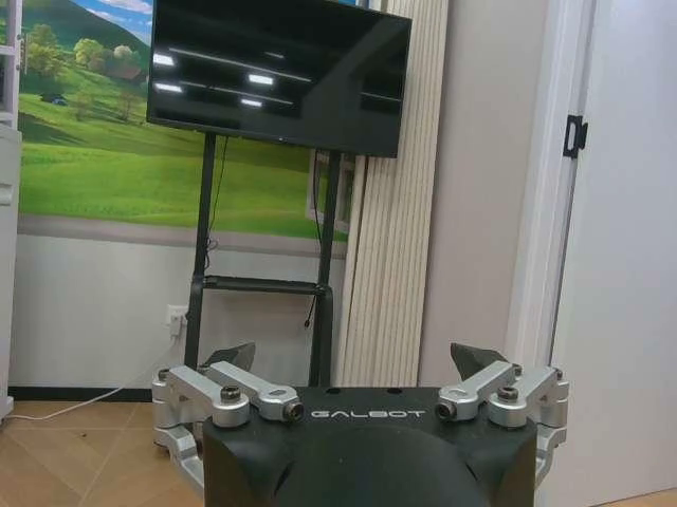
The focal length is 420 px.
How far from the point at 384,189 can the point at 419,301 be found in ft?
1.72

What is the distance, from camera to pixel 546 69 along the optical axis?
1.20 m

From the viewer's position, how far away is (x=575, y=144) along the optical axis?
1198mm

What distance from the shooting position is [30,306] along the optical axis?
1669 mm

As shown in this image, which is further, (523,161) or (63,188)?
(63,188)

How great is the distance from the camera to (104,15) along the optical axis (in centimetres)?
161.2

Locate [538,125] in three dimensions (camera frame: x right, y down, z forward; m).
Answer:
(0.620, -0.396, 1.223)

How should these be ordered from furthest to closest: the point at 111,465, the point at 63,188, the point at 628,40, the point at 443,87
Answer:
the point at 443,87
the point at 63,188
the point at 111,465
the point at 628,40

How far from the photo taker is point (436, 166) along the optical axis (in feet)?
6.02

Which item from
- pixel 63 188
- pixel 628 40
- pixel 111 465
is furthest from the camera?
pixel 63 188

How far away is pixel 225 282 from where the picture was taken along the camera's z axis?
5.282 feet

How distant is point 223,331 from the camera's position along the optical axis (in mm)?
1827

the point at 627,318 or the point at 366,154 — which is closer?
the point at 627,318

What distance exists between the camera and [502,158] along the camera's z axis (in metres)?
1.40

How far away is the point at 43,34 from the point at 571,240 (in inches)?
79.92

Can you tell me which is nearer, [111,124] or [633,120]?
[633,120]

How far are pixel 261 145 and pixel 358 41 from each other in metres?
0.57

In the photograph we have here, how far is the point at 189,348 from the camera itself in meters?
1.52

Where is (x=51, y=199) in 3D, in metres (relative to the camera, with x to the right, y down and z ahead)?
(-1.122, -0.234, 1.639)

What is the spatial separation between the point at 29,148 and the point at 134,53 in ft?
1.83

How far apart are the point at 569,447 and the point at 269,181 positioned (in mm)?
1468

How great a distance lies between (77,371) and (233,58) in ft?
4.67

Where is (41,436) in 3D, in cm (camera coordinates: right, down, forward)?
(-103.2, 64.1, 145.9)
